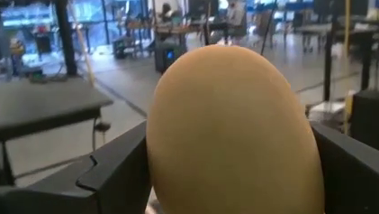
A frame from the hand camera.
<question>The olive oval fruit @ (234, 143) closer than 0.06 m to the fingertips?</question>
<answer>yep</answer>
